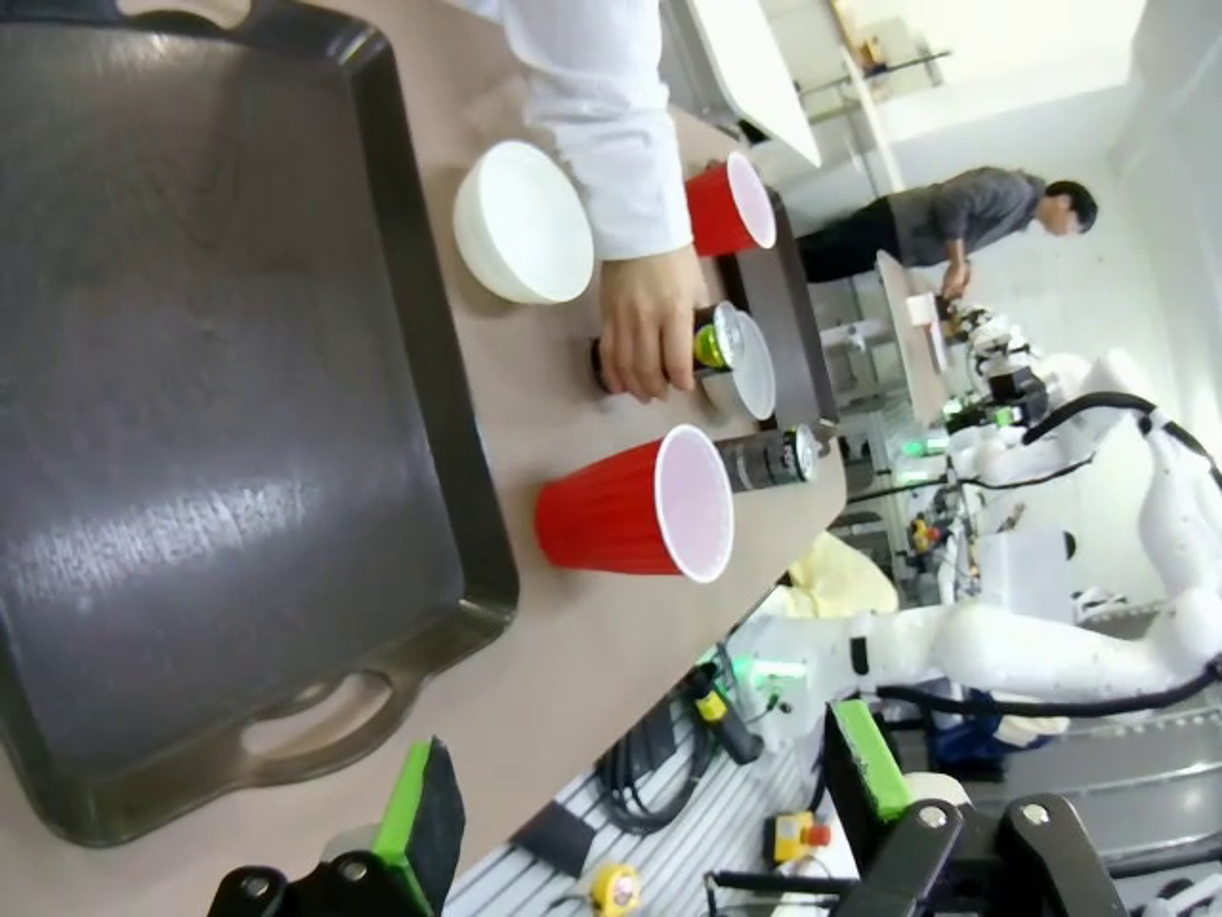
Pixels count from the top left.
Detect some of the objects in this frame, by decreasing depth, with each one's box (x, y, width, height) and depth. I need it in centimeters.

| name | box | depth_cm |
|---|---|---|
| yellow cloth | [789, 533, 110, 84] | 200.4 |
| black plastic tray | [718, 193, 122, 248] | 95.3 |
| white bowl | [701, 313, 76, 107] | 69.2 |
| red plastic cup | [685, 151, 92, 105] | 58.8 |
| red plastic cup | [535, 424, 200, 159] | 46.5 |
| white bowl | [453, 141, 141, 163] | 41.4 |
| black plastic tray | [0, 0, 517, 844] | 28.4 |

